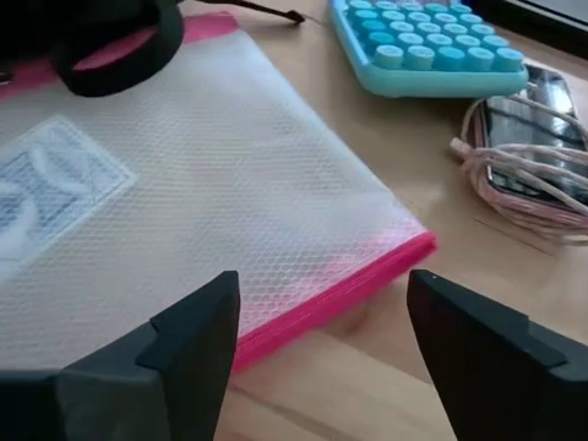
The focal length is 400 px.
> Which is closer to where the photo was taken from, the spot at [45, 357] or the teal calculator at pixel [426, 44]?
spot at [45, 357]
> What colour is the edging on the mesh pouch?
Bright pink.
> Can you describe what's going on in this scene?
A dark gripper reaches in from the bottom of the view over a light wooden surface, with its two fingers either side of a pouch's corner. Several everyday items lie around, including a device with round buttons and something shiny wrapped in a pale cord. A dark looped object rests on the pouch at the upper left.
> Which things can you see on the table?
There is a translucent mesh pouch, a dark looped object, a calculator-like device with round keys, and a shiny dark item with a pale cord wound around it.
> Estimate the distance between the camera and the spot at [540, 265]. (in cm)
23.4
